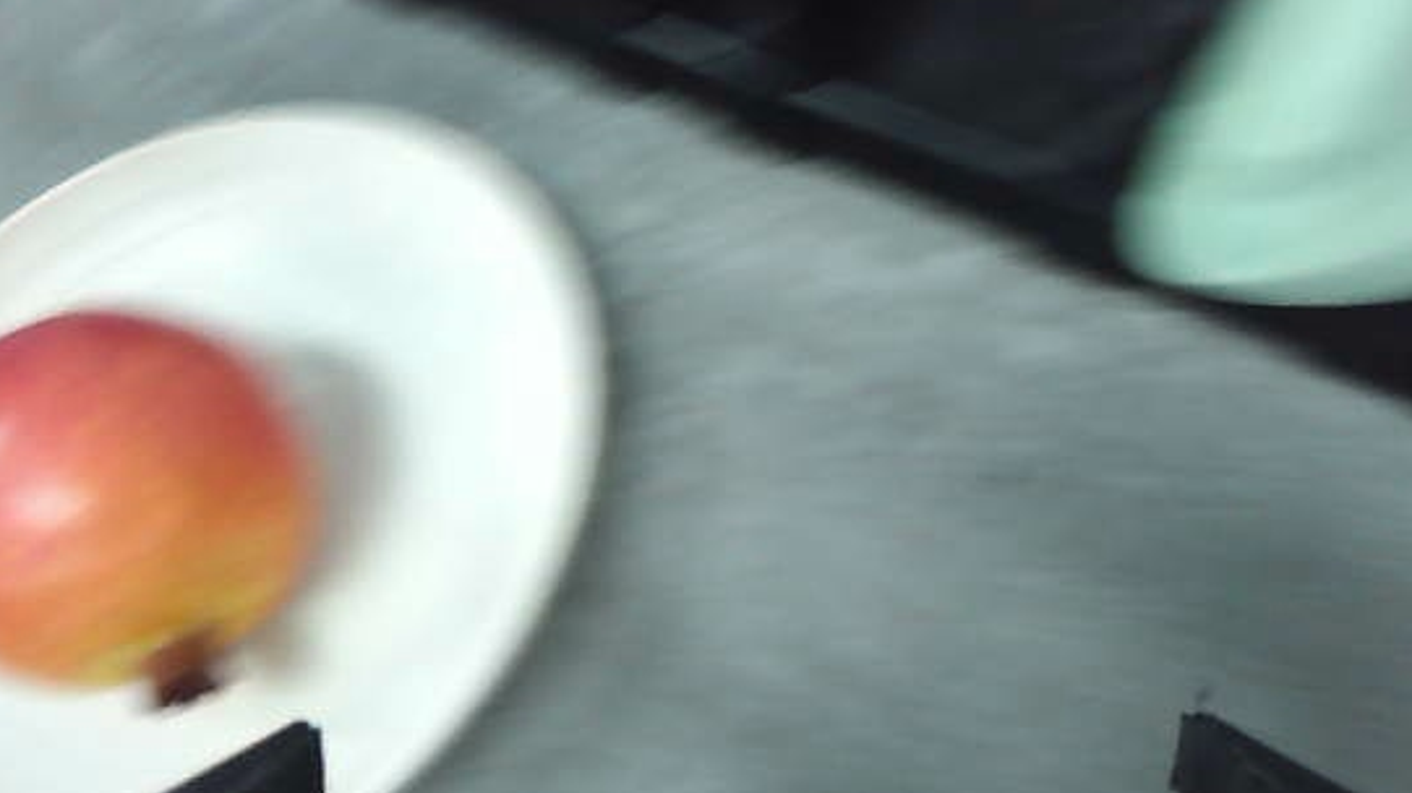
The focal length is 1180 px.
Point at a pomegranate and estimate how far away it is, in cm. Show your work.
Location: (108, 515)
Endpoints: (63, 683), (138, 317)
Span in the image = √((138 - 63)² + (683 - 317)²) = 374 px
True span ≈ 7.1 cm
Distance = focal length · true span / span in the image = 1180 · 7.1 / 374 = 22.4 cm
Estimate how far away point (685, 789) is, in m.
0.236
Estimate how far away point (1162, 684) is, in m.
0.226
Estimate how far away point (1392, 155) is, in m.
0.204
